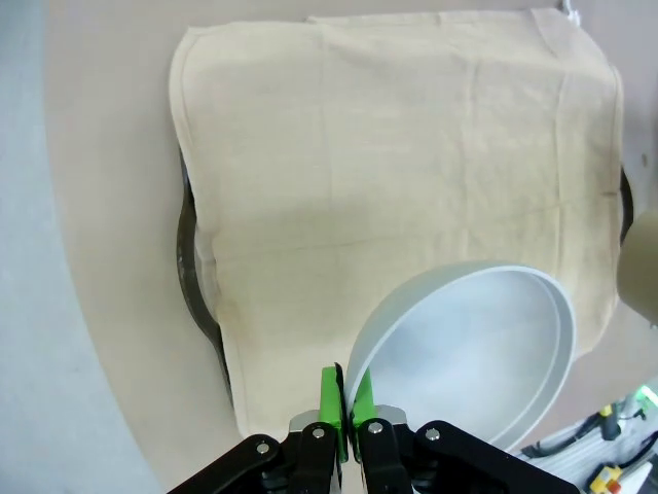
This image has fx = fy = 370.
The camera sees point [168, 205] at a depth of 25.8 cm.
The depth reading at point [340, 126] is 26.9 cm.
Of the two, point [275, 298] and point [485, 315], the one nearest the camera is point [485, 315].
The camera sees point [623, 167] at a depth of 36.2 cm.
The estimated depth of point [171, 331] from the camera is 28.2 cm.
